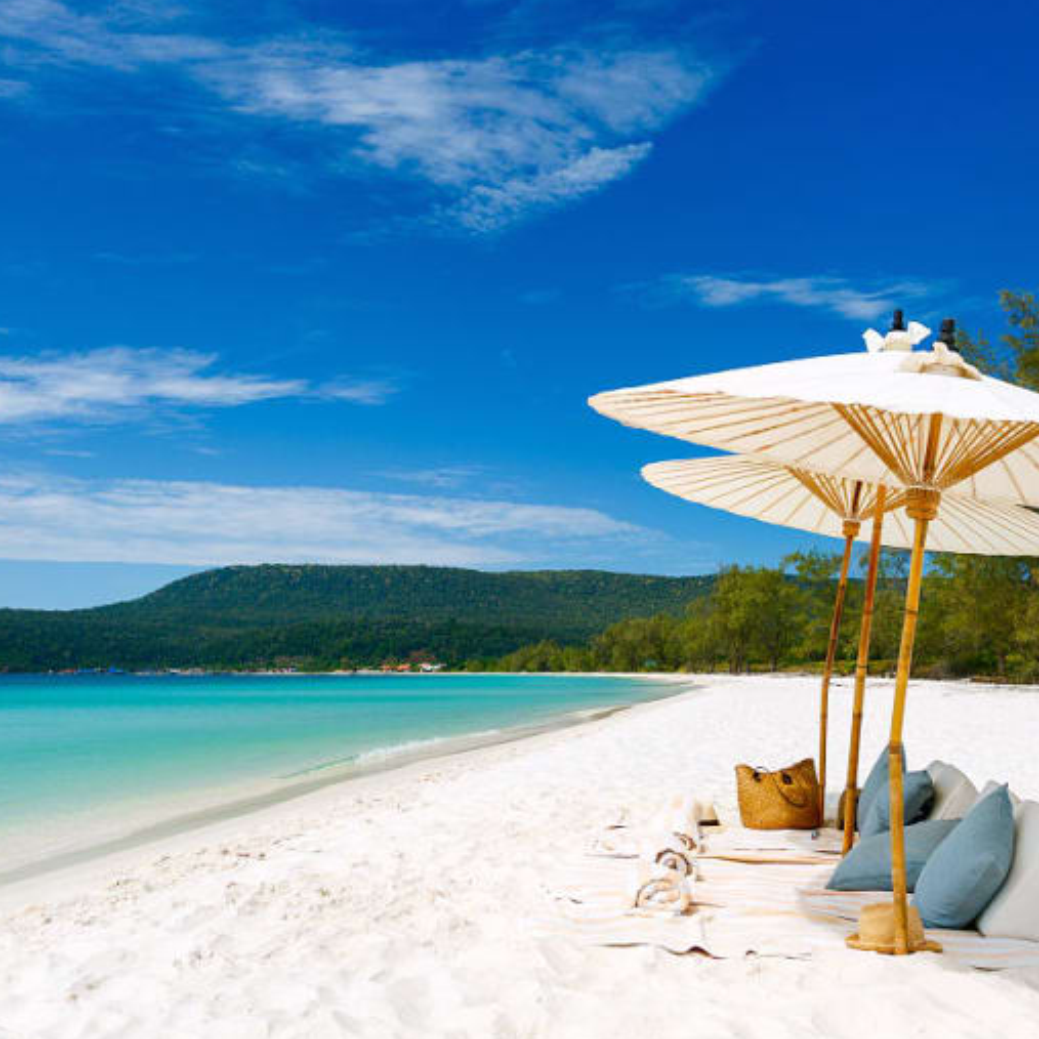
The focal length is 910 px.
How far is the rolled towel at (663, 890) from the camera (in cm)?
455.9
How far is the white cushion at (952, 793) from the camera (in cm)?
518.4
